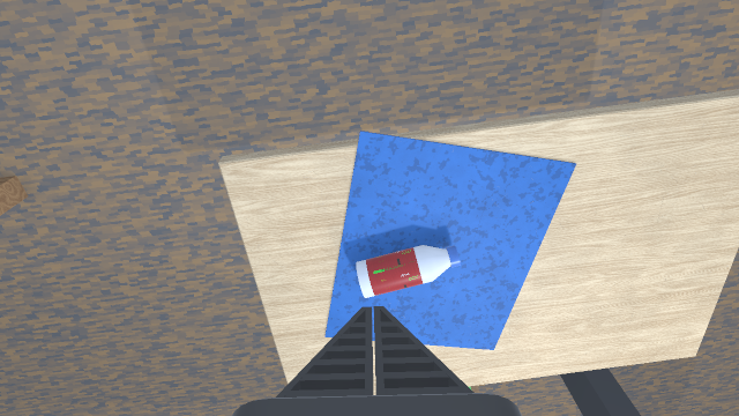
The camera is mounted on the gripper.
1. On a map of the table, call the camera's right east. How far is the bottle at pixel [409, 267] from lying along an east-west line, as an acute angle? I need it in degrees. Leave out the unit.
15
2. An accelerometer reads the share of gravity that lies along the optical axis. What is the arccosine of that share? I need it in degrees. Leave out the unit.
29
